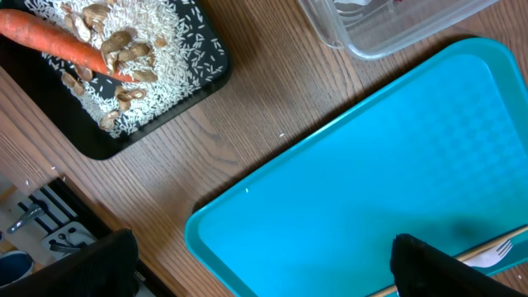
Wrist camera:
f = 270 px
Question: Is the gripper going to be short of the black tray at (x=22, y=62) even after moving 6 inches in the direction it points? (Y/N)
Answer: Y

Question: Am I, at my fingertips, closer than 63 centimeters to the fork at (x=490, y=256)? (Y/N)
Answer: Y

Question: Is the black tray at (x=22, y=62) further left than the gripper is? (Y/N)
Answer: Y

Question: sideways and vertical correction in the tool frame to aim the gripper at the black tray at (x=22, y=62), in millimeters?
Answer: Left: 249 millimeters; up: 33 millimeters

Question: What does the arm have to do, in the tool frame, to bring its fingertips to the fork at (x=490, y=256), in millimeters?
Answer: Right: 296 millimeters; down: 208 millimeters; forward: 181 millimeters

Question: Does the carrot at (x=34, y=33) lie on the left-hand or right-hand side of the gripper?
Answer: Left

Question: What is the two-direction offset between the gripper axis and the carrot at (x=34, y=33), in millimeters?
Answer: Left: 215 millimeters; up: 61 millimeters

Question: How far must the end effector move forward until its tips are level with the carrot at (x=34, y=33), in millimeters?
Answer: 198 millimeters

